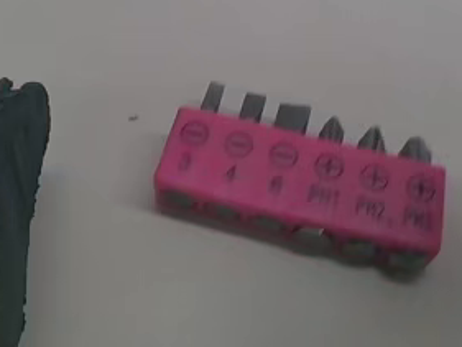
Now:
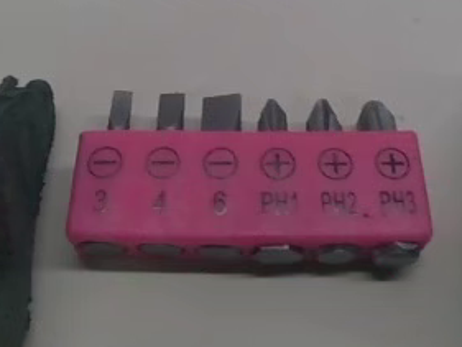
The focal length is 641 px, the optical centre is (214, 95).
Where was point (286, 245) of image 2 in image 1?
moved
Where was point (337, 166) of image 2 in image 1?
moved
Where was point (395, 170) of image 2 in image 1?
moved
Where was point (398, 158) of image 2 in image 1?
moved
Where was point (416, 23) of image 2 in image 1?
out of view
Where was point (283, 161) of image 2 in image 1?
moved
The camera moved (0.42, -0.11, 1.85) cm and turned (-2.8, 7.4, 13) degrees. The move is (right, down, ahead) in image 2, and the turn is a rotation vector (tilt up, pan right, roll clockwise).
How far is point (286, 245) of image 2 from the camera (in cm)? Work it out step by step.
Same point in image 1: it moved, so can't triangulate
Depth ≈ 8.5 cm
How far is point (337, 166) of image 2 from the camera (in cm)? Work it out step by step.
Same point in image 1: it moved, so can't triangulate
Depth ≈ 8.9 cm
